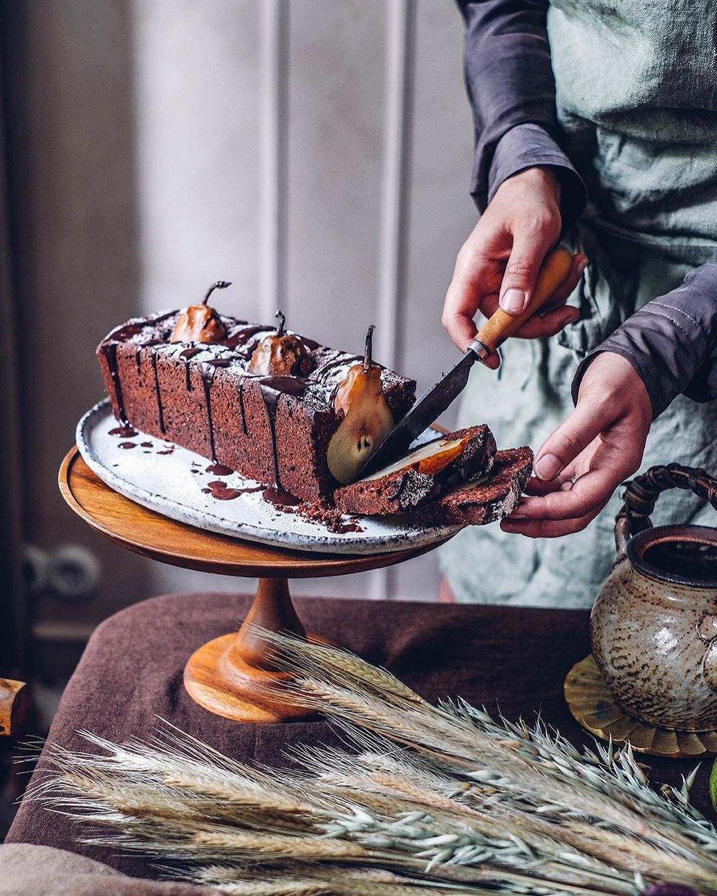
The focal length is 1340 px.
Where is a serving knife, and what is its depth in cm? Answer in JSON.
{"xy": [466, 362], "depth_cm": 95.2}
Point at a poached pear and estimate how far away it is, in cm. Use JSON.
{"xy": [358, 417], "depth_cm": 95.9}
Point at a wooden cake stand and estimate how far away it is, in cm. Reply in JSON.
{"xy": [180, 544], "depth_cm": 87.1}
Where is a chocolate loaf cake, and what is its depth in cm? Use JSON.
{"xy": [239, 393], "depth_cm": 101.0}
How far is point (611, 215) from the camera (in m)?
1.055
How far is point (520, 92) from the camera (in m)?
1.063
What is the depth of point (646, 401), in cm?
92.2
